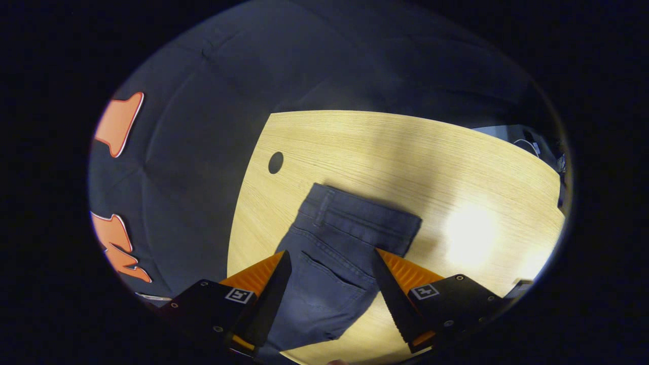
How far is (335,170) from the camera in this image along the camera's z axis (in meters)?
0.255

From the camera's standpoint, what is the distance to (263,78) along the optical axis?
333 millimetres

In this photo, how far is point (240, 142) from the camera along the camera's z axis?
396 mm

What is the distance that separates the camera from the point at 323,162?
0.274 metres

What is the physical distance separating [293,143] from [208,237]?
438mm

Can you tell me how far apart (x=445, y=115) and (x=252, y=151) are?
0.723m

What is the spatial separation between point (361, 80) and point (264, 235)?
59.0 cm

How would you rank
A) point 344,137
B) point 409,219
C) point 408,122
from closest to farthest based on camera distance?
point 409,219
point 408,122
point 344,137

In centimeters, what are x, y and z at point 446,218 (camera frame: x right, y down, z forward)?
(14.0, 4.1, 14.5)

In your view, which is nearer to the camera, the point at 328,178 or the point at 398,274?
the point at 398,274

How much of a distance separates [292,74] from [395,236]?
1.669 feet

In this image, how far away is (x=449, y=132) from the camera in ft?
0.504

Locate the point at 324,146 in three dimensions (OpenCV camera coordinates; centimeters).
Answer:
(-0.1, -8.0, 27.9)

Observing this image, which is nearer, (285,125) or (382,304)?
(382,304)

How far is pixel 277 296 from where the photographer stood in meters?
0.086

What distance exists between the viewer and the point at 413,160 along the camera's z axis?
183 millimetres

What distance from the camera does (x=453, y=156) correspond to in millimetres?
149

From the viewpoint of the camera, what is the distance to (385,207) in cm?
17.9

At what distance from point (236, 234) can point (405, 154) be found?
1.679ft

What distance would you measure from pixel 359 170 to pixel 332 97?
39.8 centimetres

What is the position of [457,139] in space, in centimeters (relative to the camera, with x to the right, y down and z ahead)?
(16.6, -6.8, 14.7)

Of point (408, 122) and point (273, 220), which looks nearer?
point (408, 122)

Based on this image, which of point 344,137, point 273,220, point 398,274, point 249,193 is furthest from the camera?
point 249,193
